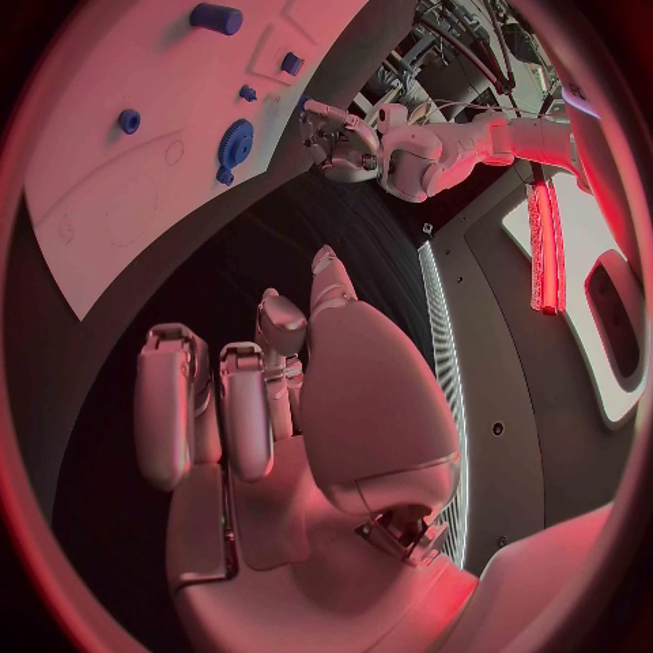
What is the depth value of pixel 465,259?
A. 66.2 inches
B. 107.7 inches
A. 66.2 inches

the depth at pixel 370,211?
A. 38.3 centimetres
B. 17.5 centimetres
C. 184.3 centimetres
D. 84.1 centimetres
C. 184.3 centimetres

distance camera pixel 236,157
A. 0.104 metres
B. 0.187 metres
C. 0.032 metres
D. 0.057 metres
B. 0.187 metres

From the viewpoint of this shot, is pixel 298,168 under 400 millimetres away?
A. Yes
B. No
B. No

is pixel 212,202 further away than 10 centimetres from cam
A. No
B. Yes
B. Yes

